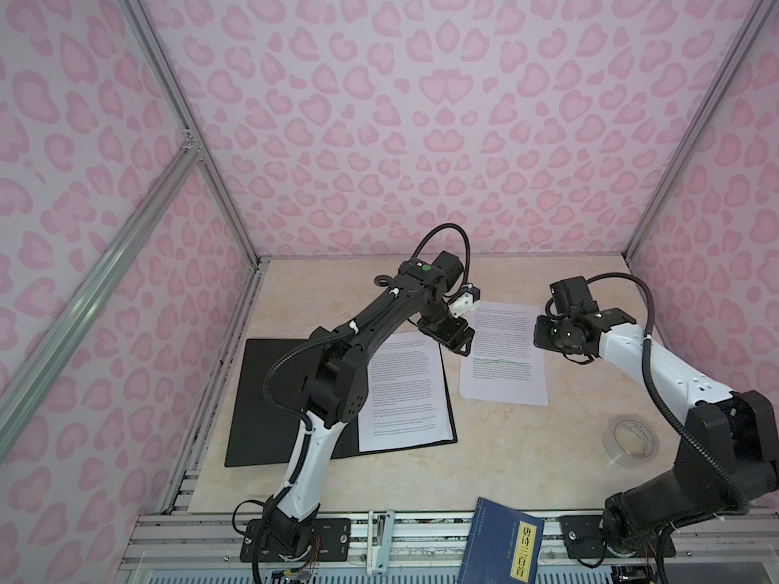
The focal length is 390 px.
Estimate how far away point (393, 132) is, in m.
0.963
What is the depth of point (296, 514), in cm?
62.9
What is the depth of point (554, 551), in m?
0.739
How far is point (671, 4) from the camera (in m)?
0.772
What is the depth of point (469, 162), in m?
1.027
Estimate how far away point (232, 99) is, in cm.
88.9
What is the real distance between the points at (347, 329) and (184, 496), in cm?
58.0
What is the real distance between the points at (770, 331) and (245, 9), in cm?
122.2
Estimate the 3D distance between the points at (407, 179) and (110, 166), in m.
0.634
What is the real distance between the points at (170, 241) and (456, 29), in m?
0.766
